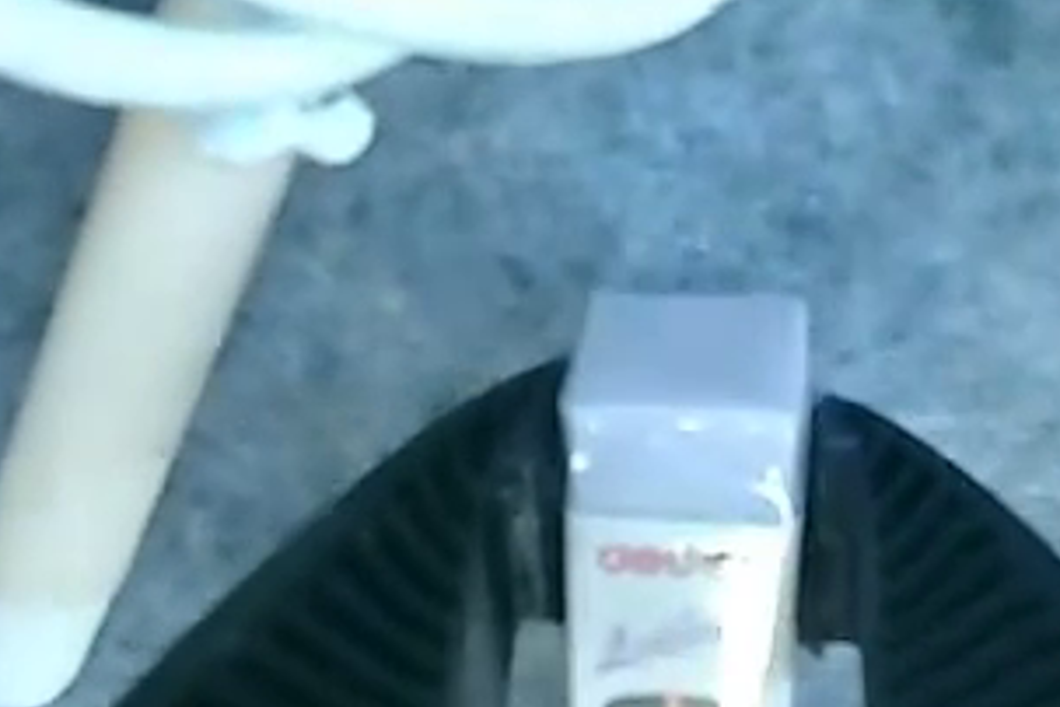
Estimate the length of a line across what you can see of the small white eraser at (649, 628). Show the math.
Actual span ~ 1.7 cm
Endpoints: (564, 628), (792, 628)
Apparent span = 792 - 564 = 228 px
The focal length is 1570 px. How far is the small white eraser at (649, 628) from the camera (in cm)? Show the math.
Distance from the camera = focal length * actual span / apparent span = 1570 * 1.7 / 228 = 11.7 cm
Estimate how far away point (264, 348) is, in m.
0.13
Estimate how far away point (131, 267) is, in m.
0.12
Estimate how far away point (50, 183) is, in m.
0.12
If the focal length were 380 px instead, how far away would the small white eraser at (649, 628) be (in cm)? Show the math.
Distance from the camera = focal length * actual span / apparent span = 380 * 1.7 / 228 = 2.8 cm
